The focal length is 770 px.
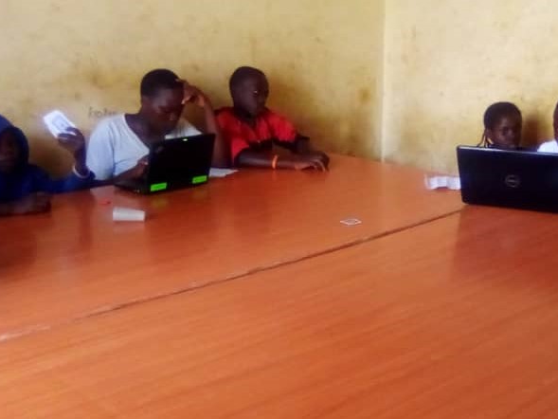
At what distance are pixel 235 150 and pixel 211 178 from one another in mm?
279

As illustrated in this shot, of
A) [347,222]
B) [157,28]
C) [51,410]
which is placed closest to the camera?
[51,410]

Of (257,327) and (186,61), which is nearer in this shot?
(257,327)

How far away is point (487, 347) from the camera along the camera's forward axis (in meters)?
1.43

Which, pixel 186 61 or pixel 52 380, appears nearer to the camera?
pixel 52 380

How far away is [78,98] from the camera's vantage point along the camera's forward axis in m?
3.14

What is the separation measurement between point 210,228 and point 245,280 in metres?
0.48

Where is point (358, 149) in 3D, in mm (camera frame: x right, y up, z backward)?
(441, 334, -4251)

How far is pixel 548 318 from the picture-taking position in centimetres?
156

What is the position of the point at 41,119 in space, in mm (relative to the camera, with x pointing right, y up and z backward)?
(-902, 342, -3066)

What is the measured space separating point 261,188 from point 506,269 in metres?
1.17

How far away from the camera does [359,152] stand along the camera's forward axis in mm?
4262

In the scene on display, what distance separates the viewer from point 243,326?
1.57m

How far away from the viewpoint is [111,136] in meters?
3.01

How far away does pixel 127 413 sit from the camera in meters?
1.25

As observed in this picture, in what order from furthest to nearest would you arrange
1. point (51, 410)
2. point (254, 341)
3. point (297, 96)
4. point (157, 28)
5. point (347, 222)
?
point (297, 96) → point (157, 28) → point (347, 222) → point (254, 341) → point (51, 410)

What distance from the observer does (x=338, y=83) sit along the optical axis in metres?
4.06

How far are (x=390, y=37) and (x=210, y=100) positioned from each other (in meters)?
1.20

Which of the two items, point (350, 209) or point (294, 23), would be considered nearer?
point (350, 209)

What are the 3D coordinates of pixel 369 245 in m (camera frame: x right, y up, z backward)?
(0.24, -0.10, -2.08)

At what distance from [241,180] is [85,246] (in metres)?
0.93

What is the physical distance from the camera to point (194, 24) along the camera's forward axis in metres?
3.41

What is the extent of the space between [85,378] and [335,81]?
2.91 metres
